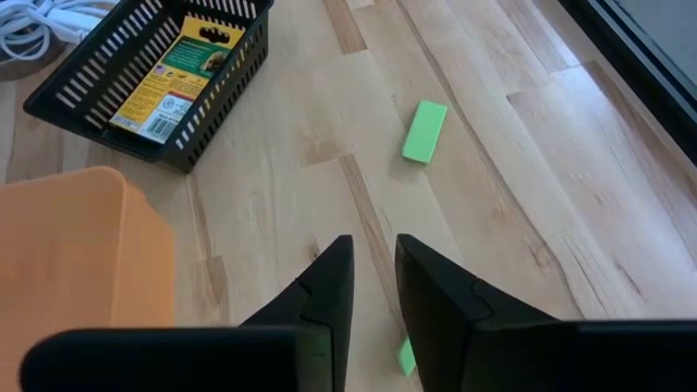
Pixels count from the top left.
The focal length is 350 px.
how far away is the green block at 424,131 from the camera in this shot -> The camera sees the green block at 424,131 at a depth of 0.264 meters.
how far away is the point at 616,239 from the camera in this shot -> The camera sees the point at 616,239 at a depth of 0.234 meters.
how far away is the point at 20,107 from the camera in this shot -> The camera sees the point at 20,107 at a depth of 0.300 meters.
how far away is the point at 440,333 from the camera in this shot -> The camera sees the point at 440,333 at a depth of 0.076 meters.
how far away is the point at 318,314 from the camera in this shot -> The camera sees the point at 318,314 at a depth of 0.063 meters.
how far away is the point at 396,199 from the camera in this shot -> The camera sees the point at 396,199 at a depth of 0.253 meters.
